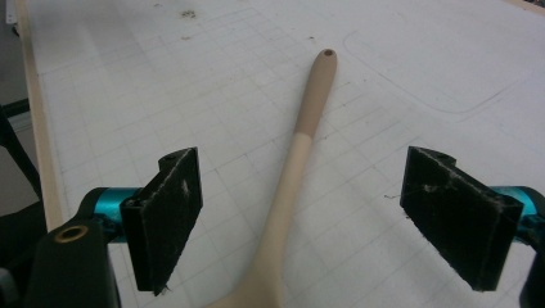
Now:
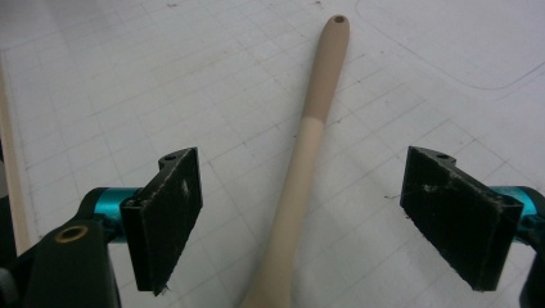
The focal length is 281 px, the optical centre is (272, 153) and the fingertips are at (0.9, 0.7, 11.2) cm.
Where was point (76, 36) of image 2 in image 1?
[104, 63]
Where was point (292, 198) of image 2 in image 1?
[284, 198]
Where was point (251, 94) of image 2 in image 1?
[252, 114]
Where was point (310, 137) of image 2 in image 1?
[299, 150]
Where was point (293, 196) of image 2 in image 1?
[285, 197]
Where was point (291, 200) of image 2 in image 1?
[283, 200]
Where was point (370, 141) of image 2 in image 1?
[352, 154]
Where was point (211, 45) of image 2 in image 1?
[219, 72]
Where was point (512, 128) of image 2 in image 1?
[471, 146]
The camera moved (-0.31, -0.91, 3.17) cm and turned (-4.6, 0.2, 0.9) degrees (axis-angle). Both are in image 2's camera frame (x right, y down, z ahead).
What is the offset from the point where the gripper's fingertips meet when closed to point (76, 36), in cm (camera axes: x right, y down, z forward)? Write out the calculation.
Match in image 1: (104, 63)
Lens distortion: small
With the camera's turn undone = (104, 63) rotated by (4.6, -0.2, -0.9) degrees = (96, 40)
Shift in x = 96 - 76 = 20 px
Pixels from centre = 96 - 272 = -176 px
Depth = (focal length · move right - pixels from centre · move ahead) / shift = (281 · (-0.31) - (-176) · 3.17) / 20 = (-87.11 - (-557.92)) / 20 = 470.81 / 20 = 23.5 cm
Right of the camera ≈ -16.6 cm
Down from the camera ≈ -10.0 cm
Offset = (right, down, depth) - fingertips = (-16.6, -10.0, 23.5) - (0.9, 0.7, 11.2) = (-17.5, -10.7, 12.3) cm
Would closing now pinch that exact spot? no
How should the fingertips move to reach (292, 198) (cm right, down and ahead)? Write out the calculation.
Match in image 1: (284, 198)
Lens distortion: small
With the camera's turn undone = (284, 198) rotated by (4.6, -0.2, -0.9) degrees = (283, 175)
Shift in y = 175 - 198 = -23 px
Pixels from centre = 175 - 153 = 22 px
Depth = (focal length · move down - pixels from centre · move ahead) / shift = (281 · (-0.91) - 22 · 3.17) / (-23) = (-255.71 - 69.74) / (-23) = -325.45 / (-23) = 14.2 cm
Right of the camera = (x - centre x) · depth / focal length = (292 - 272) · 14.2 / 281 = 1.0 cm
Down from the camera = (y - centre y) · depth / focal length = (198 - 153) · 14.2 / 281 = 2.3 cm
Offset = (right, down, depth) - fingertips = (1.0, 2.3, 14.2) - (0.9, 0.7, 11.2) = (0.1, 1.6, 3.0) cm
Would closing now pinch that exact spot? no
